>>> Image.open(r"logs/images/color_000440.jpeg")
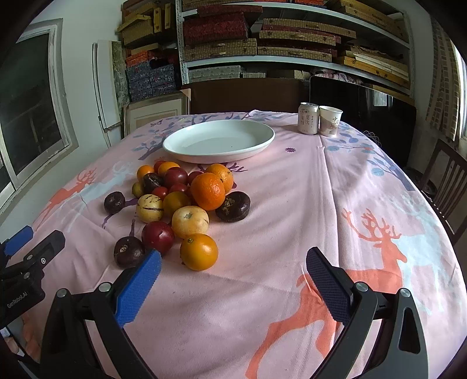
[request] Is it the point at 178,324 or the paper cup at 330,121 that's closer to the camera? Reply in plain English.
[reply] Depth-wise, of the point at 178,324 and the paper cup at 330,121, the nearer is the point at 178,324.
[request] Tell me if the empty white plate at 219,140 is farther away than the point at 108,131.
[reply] no
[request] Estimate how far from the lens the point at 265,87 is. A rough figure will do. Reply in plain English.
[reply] Along the camera's viewing axis, the point at 265,87 is 105 centimeters out.
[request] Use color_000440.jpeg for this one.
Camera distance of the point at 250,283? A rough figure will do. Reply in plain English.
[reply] The point at 250,283 appears at a camera distance of 15 centimeters.
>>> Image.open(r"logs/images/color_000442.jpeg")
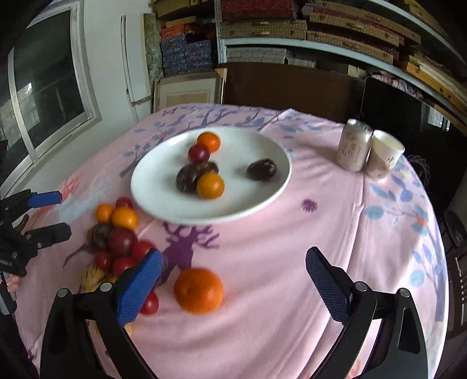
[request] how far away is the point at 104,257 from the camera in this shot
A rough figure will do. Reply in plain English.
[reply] Along the camera's viewing axis, the point at 104,257 is 17 centimeters out.
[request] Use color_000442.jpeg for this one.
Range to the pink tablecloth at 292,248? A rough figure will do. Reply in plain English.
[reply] By my estimate, the pink tablecloth at 292,248 is 20 centimeters from the camera.
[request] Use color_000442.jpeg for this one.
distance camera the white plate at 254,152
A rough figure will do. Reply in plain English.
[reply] The white plate at 254,152 has a depth from the camera of 32 centimeters.
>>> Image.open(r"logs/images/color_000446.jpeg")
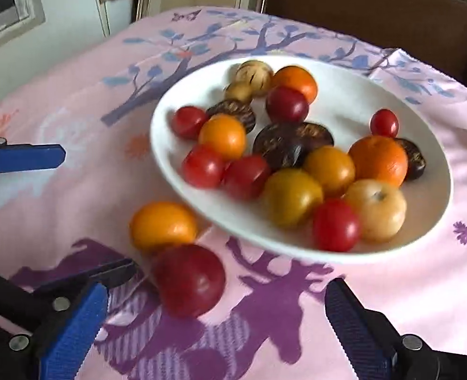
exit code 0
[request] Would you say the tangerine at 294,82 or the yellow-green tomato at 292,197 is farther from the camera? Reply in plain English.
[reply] Comparing the yellow-green tomato at 292,197 and the tangerine at 294,82, the more distant object is the tangerine.
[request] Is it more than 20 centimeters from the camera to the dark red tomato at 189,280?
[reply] no
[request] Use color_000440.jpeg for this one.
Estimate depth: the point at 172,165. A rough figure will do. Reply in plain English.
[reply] The depth of the point at 172,165 is 29 centimeters.
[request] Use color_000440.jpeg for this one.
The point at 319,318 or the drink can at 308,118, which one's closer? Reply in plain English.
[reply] When the drink can at 308,118 and the point at 319,318 are compared by distance to the camera, the closer is the point at 319,318.
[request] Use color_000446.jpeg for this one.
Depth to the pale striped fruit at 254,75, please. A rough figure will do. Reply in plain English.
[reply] Seen from the camera, the pale striped fruit at 254,75 lies at a depth of 27 centimeters.
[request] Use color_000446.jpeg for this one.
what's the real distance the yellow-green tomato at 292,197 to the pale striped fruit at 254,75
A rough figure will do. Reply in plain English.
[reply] The Euclidean distance from the yellow-green tomato at 292,197 to the pale striped fruit at 254,75 measures 16 centimeters.
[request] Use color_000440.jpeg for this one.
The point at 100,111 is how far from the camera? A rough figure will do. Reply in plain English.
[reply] Seen from the camera, the point at 100,111 lies at a depth of 101 centimeters.
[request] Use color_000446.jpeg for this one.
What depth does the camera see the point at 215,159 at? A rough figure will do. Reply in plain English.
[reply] The camera's distance to the point at 215,159 comes out to 19 centimeters.
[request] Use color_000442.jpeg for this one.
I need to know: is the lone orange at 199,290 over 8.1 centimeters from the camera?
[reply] yes
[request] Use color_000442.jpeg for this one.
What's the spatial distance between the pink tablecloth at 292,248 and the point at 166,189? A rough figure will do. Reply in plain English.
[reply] The distance of the pink tablecloth at 292,248 from the point at 166,189 is about 20 centimeters.
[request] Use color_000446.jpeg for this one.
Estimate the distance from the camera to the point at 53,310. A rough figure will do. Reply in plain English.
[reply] The point at 53,310 lies at roughly 9 centimeters from the camera.
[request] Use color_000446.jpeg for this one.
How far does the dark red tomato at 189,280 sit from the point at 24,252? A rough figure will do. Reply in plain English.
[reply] From the point at 24,252 to the dark red tomato at 189,280 it is 14 centimeters.
